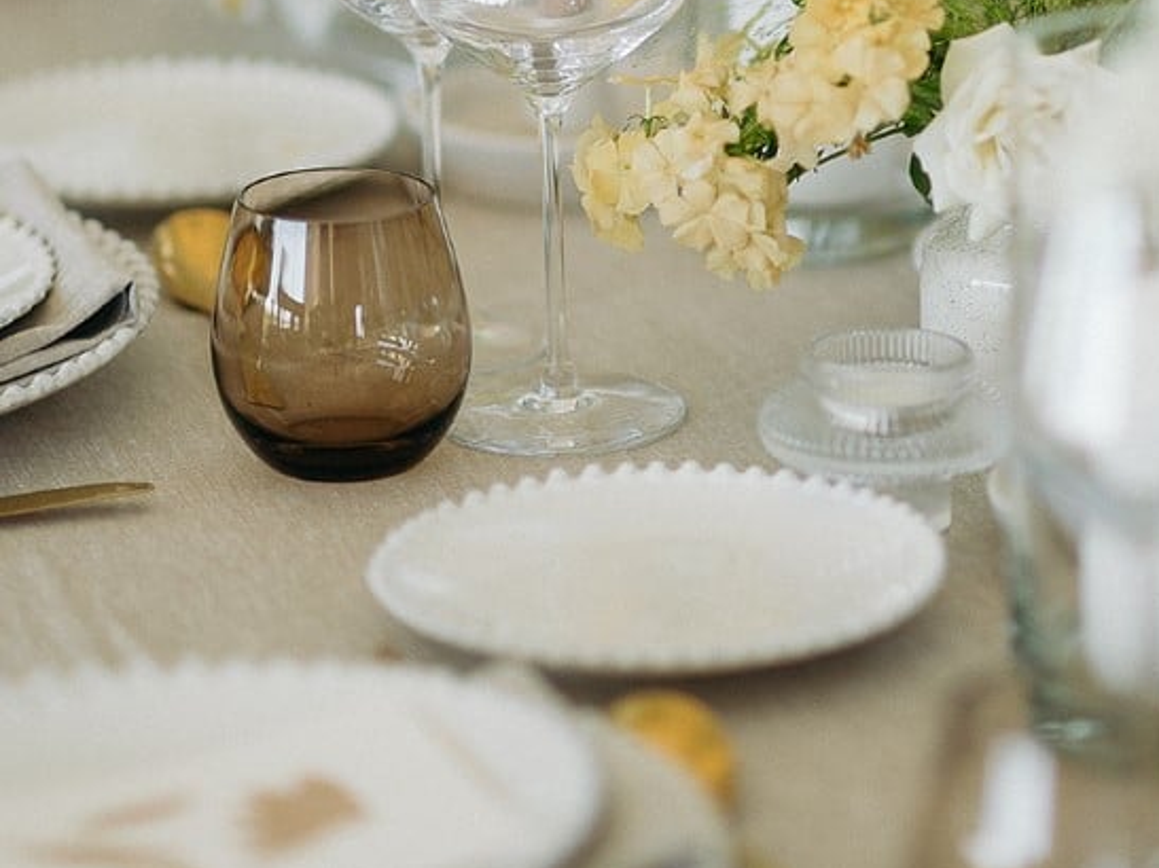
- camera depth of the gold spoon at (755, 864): 1.24 m.
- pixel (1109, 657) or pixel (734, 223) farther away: Pixel (734, 223).
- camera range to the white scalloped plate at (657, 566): 1.40 m.
